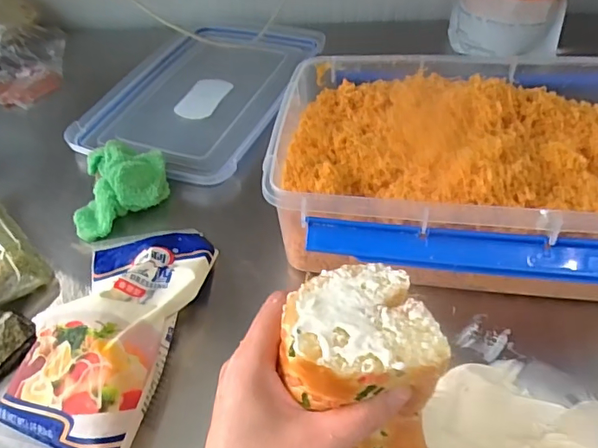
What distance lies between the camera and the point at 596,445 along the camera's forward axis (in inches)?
14.06

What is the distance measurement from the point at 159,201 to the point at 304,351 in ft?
1.18

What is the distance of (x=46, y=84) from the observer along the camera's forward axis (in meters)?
0.77

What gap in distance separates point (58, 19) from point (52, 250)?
0.67 meters

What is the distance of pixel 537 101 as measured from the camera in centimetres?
51.8

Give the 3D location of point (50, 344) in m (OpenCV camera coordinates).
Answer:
(-0.198, 0.097, 0.385)

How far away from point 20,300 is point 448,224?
40.9 centimetres

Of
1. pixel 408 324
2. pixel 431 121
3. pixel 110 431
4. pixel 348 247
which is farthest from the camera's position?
pixel 431 121

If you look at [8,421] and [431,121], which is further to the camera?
[431,121]

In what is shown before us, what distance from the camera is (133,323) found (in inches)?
15.75

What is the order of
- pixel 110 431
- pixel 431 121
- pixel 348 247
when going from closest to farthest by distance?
pixel 110 431
pixel 348 247
pixel 431 121

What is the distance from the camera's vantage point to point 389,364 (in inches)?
9.83

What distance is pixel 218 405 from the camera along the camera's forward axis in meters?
0.27

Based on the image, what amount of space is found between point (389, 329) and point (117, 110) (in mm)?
584

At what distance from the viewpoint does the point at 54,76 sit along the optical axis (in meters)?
0.78

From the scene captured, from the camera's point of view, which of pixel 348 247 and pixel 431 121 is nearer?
pixel 348 247

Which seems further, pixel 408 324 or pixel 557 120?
pixel 557 120

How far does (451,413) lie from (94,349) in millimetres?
277

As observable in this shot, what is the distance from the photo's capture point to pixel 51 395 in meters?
0.37

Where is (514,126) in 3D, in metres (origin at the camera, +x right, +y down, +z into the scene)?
(0.207, -0.094, 0.497)

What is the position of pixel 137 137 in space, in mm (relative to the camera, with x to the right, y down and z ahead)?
(-220, -118, 665)

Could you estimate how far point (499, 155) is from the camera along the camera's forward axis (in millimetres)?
450

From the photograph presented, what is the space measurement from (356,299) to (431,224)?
0.521ft
